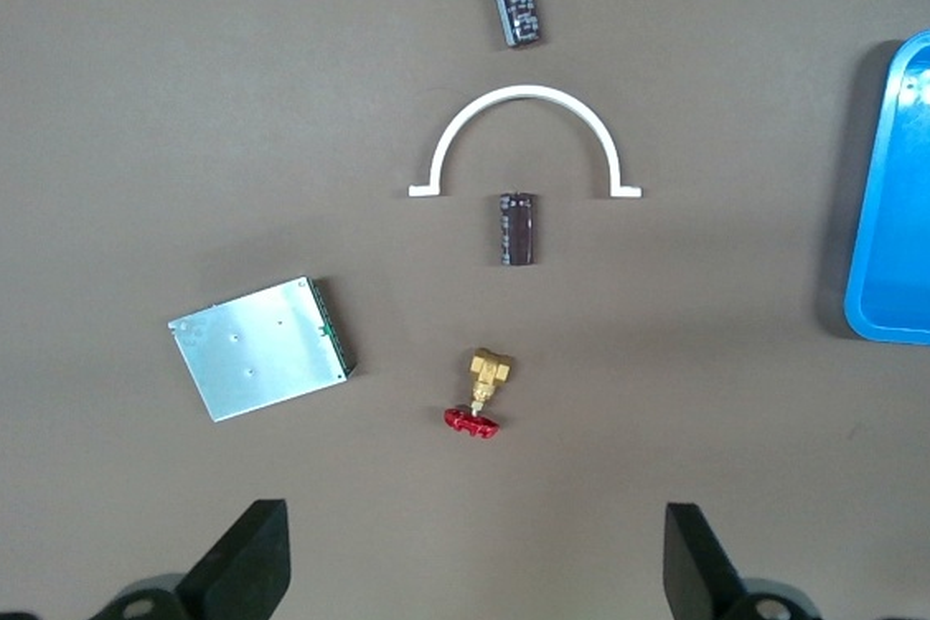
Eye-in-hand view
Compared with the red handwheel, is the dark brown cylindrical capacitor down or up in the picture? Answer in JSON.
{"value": "up"}
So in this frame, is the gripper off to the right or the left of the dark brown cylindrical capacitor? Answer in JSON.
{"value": "left"}
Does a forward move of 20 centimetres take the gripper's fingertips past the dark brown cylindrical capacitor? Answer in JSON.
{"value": false}
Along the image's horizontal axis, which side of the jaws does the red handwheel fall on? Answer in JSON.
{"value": "left"}
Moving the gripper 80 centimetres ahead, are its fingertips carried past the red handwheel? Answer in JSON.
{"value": true}
